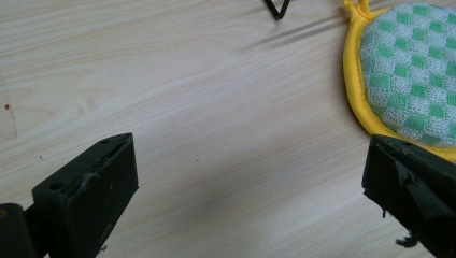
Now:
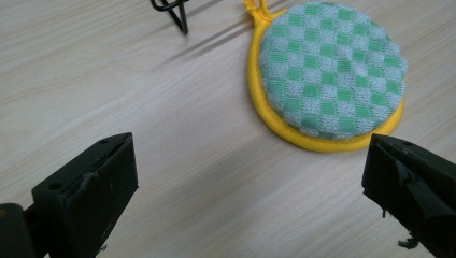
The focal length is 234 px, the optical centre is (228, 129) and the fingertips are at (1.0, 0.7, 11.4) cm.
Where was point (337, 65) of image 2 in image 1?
[446, 68]
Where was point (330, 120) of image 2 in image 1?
[440, 123]
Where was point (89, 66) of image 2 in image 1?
[179, 35]
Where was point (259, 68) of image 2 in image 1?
[360, 61]
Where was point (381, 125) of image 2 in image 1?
out of view
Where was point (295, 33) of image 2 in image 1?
[402, 31]
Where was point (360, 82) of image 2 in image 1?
out of view
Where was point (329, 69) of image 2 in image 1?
[438, 71]
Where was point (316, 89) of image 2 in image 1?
[424, 90]
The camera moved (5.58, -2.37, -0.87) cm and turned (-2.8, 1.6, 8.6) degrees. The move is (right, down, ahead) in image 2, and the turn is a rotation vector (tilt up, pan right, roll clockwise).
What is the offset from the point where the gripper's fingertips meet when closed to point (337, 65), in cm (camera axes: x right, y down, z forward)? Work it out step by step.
Match in image 1: (446, 68)
Lens distortion: small
Without the rotation = (446, 68) rotated by (2.8, -1.6, -8.6) degrees = (426, 26)
Disparity in x = 426 - 337 = 89 px
Pixels from centre = 426 - 228 = 198 px
Depth = (focal length × move right - pixels from centre × move ahead) / disparity = (234 × 5.58 - 198 × (-0.87)) / 89 = (1305.72 - (-172.26)) / 89 = 1477.98 / 89 = 16.6 cm
Right of the camera = (x - centre x) × depth / focal length = (337 - 228) × 16.6 / 234 = 7.7 cm
Down from the camera = (y - centre y) × depth / focal length = (65 - 129) × 16.6 / 234 = -4.5 cm
From the fingertips = (right, down, depth) - fingertips = (7.7, -4.5, 16.6) - (1.0, 0.7, 11.4) = (6.7, -5.2, 5.2) cm
Between the fingers? no
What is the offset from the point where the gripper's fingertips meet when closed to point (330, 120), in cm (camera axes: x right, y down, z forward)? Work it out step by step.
Match in image 1: (440, 123)
Lens distortion: small
Without the rotation = (440, 123) rotated by (2.8, -1.6, -8.6) degrees = (426, 81)
Disparity in x = 426 - 330 = 96 px
Pixels from centre = 426 - 228 = 198 px
Depth = (focal length × move right - pixels from centre × move ahead) / disparity = (234 × 5.58 - 198 × (-0.87)) / 96 = (1305.72 - (-172.26)) / 96 = 1477.98 / 96 = 15.4 cm
Right of the camera = (x - centre x) × depth / focal length = (330 - 228) × 15.4 / 234 = 6.7 cm
Down from the camera = (y - centre y) × depth / focal length = (120 - 129) × 15.4 / 234 = -0.6 cm
From the fingertips = (right, down, depth) - fingertips = (6.7, -0.6, 15.4) - (1.0, 0.7, 11.4) = (5.7, -1.3, 4.0) cm
Between the fingers? no
